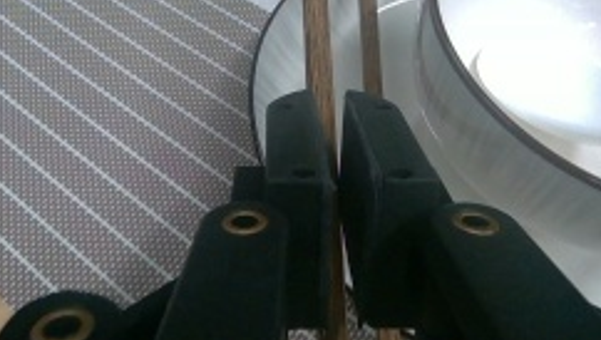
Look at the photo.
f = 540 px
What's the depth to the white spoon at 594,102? 169 mm
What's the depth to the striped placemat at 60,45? 220 mm
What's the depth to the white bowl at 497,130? 125 mm
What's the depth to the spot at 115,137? 200 mm
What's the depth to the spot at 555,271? 65 mm
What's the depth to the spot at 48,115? 203 mm
